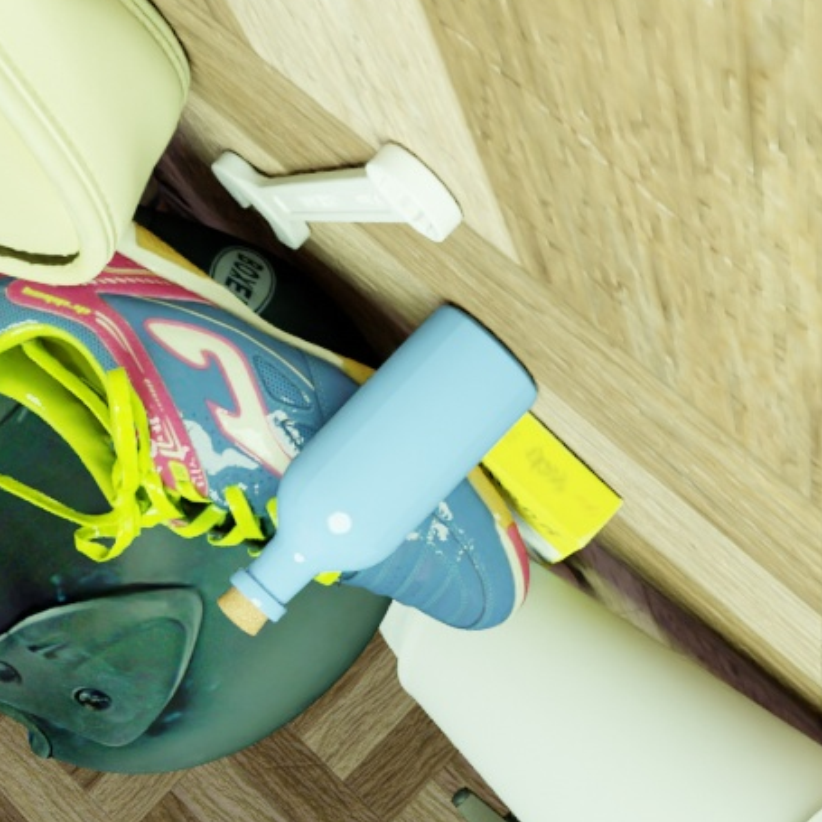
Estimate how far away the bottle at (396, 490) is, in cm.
57.6
